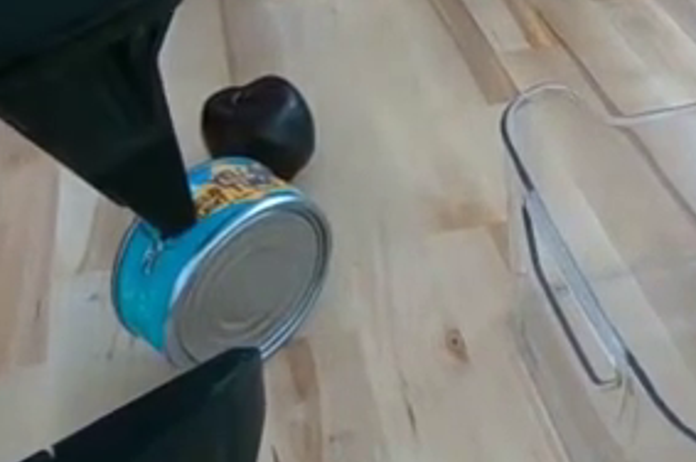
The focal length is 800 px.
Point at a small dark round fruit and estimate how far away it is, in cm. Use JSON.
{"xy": [259, 126], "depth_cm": 38.5}
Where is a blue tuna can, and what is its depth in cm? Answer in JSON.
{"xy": [215, 286], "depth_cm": 28.9}
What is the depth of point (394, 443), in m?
0.314
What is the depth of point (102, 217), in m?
0.404
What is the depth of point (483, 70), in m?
0.500
